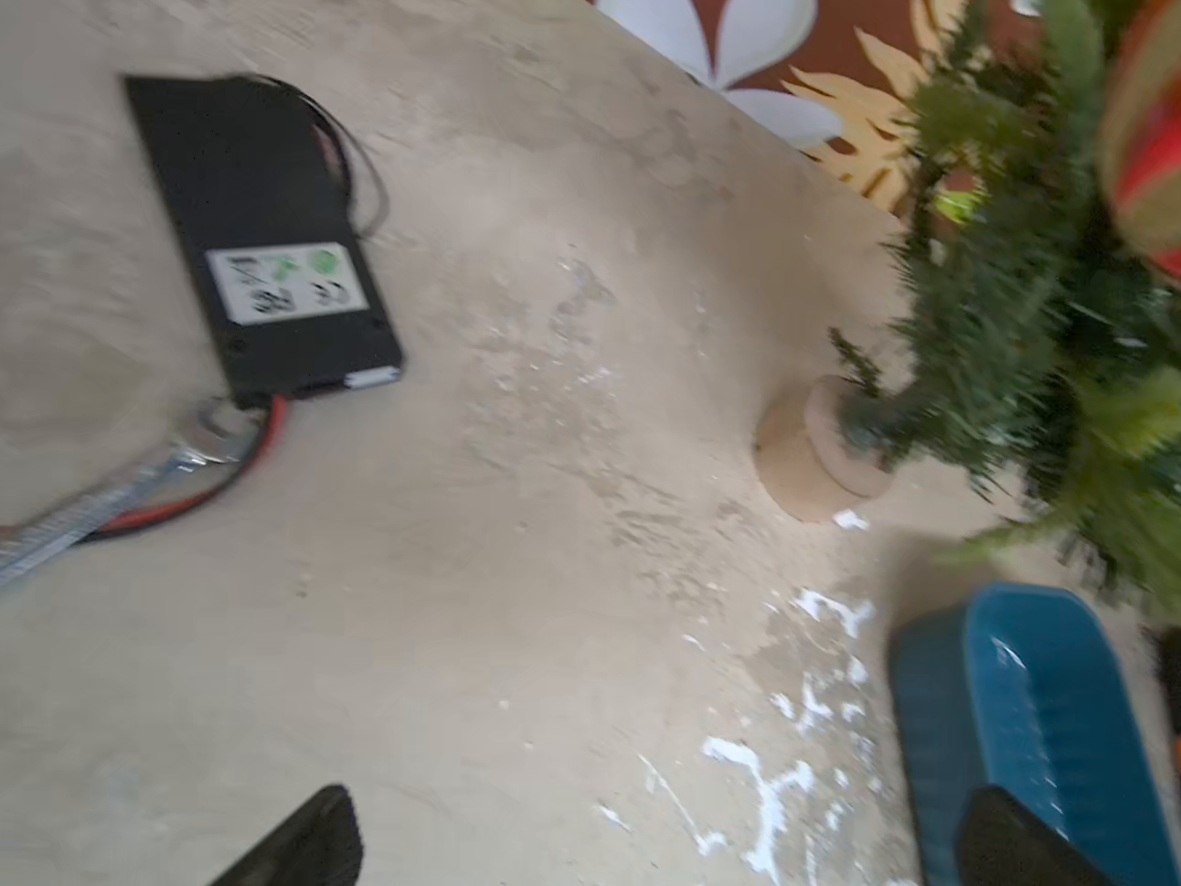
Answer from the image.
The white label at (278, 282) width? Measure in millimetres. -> Approx. 31mm
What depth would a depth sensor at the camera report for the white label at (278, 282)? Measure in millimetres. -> Approx. 255mm
